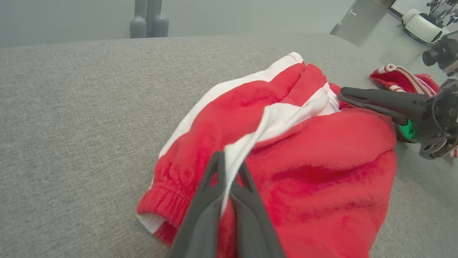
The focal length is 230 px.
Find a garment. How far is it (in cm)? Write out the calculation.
Pixel: (316, 149)
Opposite edges: (180, 122), (381, 224)
Apparent size = sqrt((381 - 180)^2 + (224 - 122)^2) = 225 px
Actual size: about 17.1 cm
Depth = focal length * actual size / apparent size = 230 * 17.1 / 225 = 17.5 cm
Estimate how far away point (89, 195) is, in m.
0.137
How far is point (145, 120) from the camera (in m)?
0.186
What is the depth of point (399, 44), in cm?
222.5
